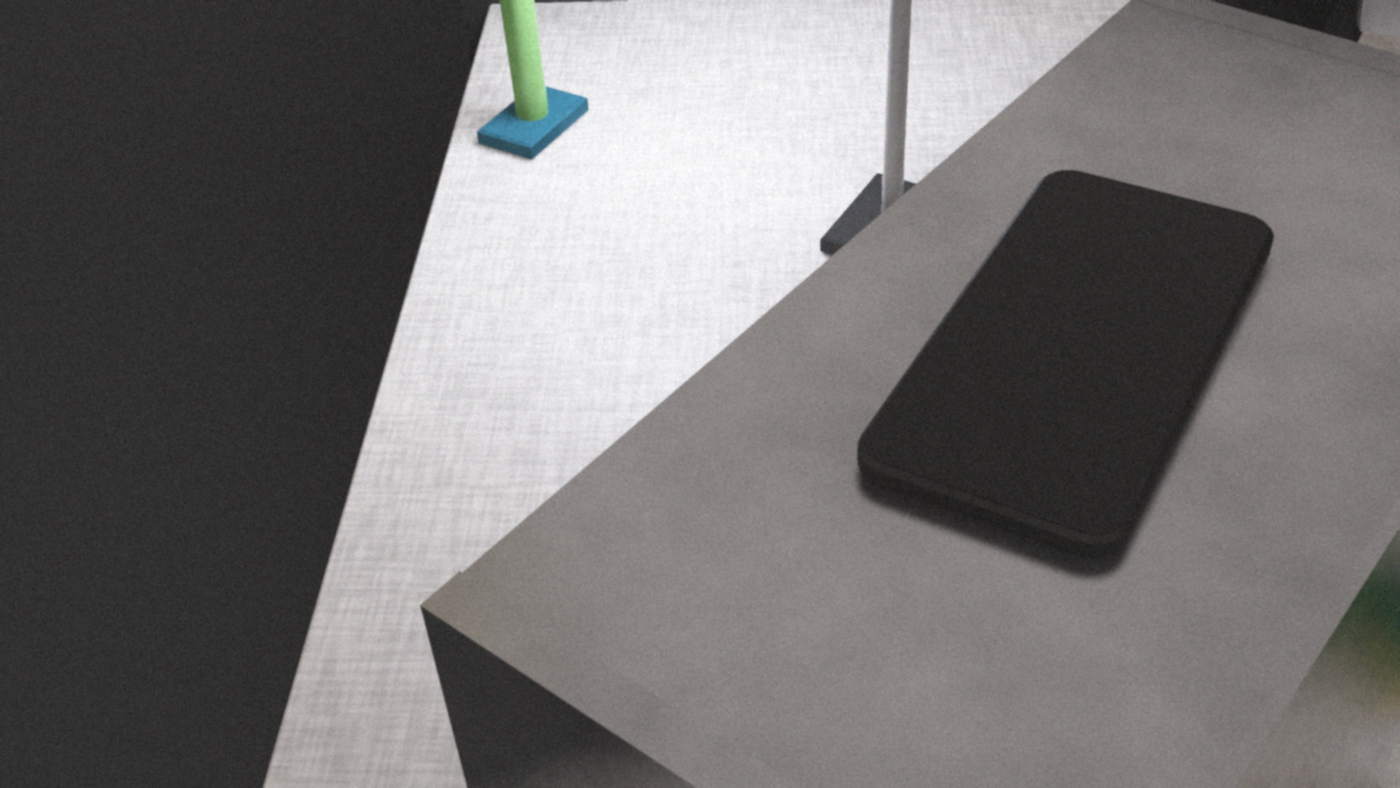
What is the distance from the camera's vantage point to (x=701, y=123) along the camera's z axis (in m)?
1.264

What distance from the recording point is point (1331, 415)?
431 mm

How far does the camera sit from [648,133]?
4.125ft

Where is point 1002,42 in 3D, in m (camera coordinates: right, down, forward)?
(0.258, -0.300, 1.336)

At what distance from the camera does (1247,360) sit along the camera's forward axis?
450mm

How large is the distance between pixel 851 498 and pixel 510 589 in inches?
3.66

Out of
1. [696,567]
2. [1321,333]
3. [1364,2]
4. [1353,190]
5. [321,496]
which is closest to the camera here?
[696,567]

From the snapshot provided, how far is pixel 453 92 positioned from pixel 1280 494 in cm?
229.5

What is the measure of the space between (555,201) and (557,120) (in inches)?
3.65

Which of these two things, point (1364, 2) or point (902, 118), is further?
point (1364, 2)

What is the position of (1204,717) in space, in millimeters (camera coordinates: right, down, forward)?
(116, 74, 359)

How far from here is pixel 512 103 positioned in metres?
1.273

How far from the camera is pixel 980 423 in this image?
424mm

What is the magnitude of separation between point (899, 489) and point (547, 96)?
0.922 metres

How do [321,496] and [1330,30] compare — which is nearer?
[1330,30]

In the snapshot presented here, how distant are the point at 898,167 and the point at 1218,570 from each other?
0.734m

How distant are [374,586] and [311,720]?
3.78 inches

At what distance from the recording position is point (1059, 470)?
0.409 metres

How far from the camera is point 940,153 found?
1.215m

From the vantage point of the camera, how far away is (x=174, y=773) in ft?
5.253

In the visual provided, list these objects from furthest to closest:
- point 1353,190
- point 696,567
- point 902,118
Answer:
point 902,118 → point 1353,190 → point 696,567

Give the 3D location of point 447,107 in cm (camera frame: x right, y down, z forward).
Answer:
(-40.9, -46.5, 254.1)

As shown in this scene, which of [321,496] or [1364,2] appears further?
[321,496]
